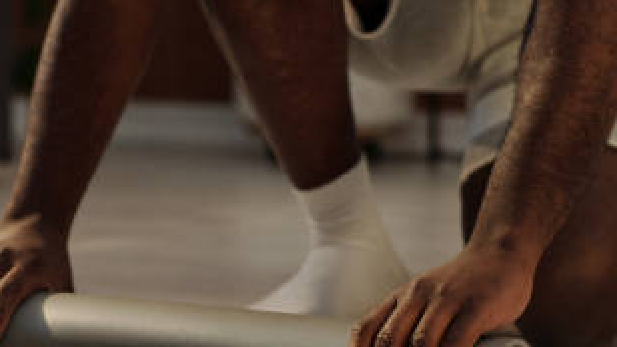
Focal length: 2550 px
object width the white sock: 0.10 m
